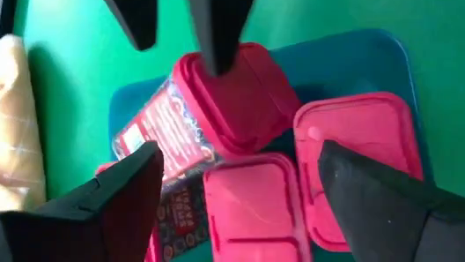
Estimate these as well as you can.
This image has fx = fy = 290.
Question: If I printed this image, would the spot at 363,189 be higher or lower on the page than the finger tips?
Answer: In the image, the spot at 363,189 appears lower than the finger tips.

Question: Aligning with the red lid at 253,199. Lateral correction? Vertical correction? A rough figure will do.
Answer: 1 centimetre to the right, then 3 centimetres down.

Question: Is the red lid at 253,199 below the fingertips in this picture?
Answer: Yes.

